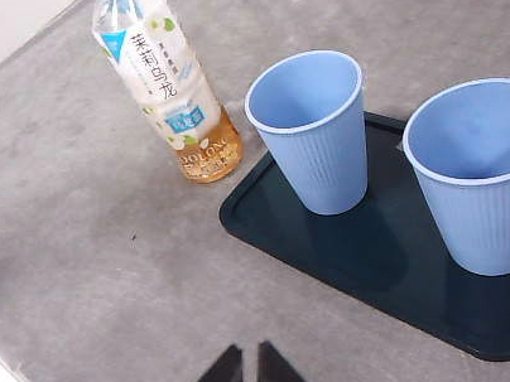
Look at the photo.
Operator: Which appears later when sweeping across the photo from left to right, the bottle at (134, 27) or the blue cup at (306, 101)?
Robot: The blue cup
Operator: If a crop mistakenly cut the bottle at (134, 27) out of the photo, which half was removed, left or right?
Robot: Left
